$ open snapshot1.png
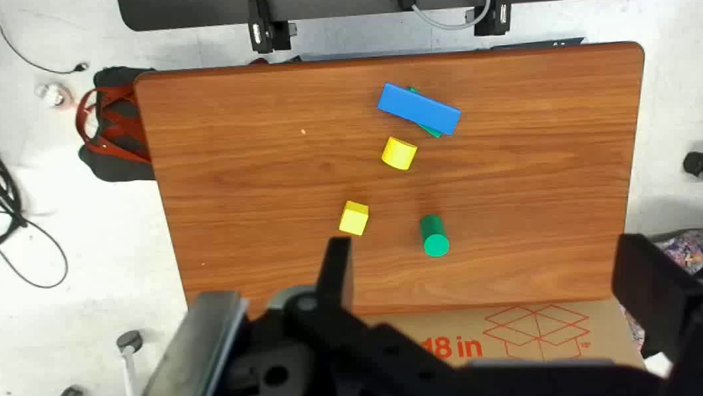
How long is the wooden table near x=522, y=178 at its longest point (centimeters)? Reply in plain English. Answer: Best guess, 58.3 cm.
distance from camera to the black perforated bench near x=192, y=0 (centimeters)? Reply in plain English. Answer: About 55.7 cm from the camera.
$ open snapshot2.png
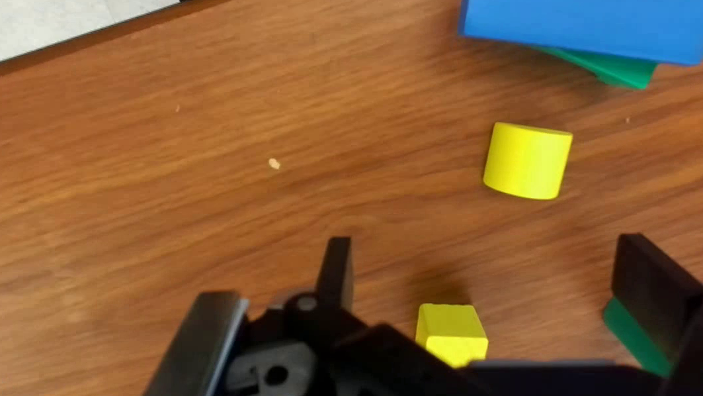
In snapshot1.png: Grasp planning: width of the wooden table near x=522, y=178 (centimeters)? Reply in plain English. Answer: Somewhere near 33.7 cm.
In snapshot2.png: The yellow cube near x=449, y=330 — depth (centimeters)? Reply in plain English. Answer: The yellow cube near x=449, y=330 sits about 21.7 cm away.
